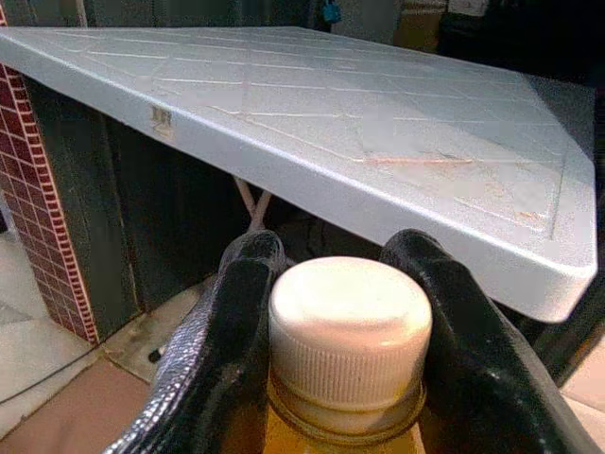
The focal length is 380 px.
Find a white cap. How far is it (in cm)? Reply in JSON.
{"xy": [350, 317], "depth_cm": 6.3}
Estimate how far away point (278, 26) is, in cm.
100.9
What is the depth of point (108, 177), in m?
0.78
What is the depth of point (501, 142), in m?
0.41
